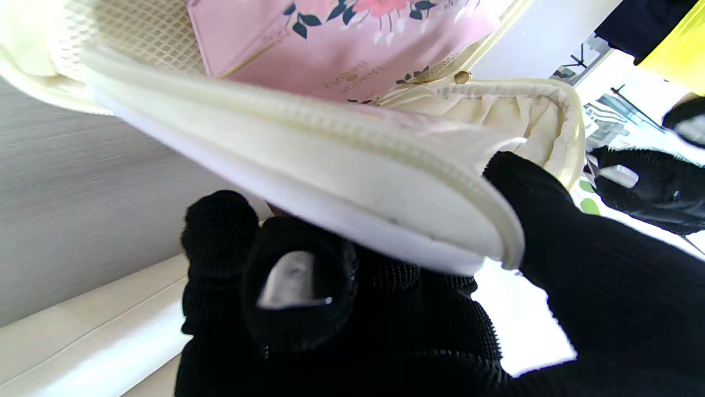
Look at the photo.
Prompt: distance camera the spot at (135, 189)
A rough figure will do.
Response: 25 cm

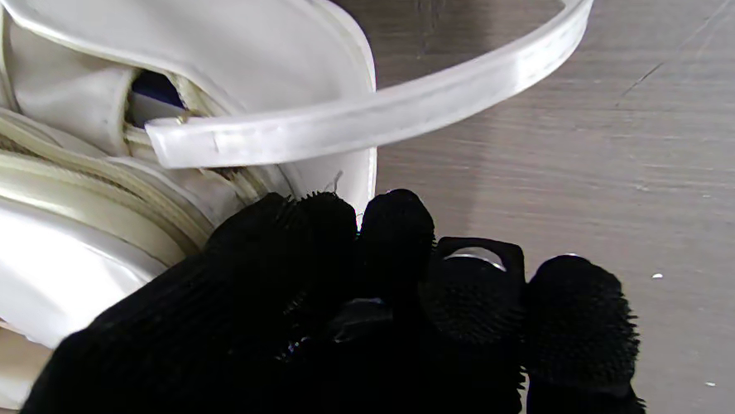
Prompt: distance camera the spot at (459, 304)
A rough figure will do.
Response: 10 cm

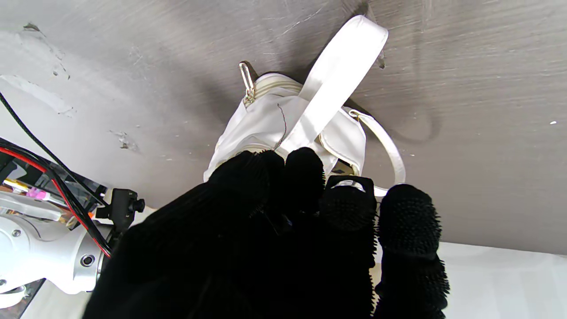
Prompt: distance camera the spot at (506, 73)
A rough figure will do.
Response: 18 cm

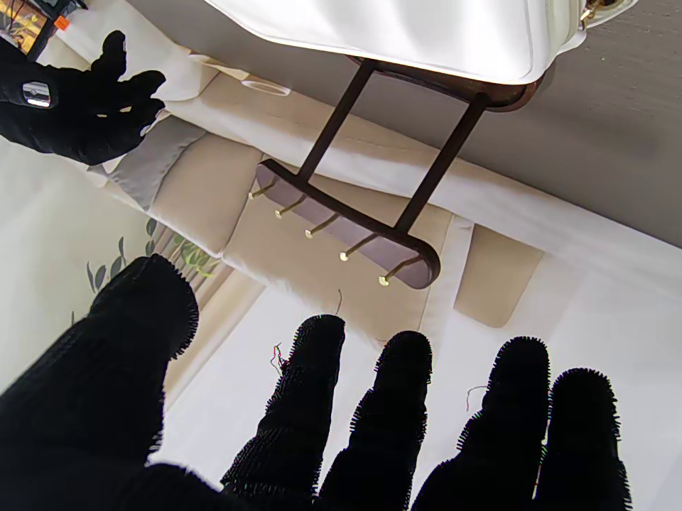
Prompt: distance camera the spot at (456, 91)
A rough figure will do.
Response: 38 cm

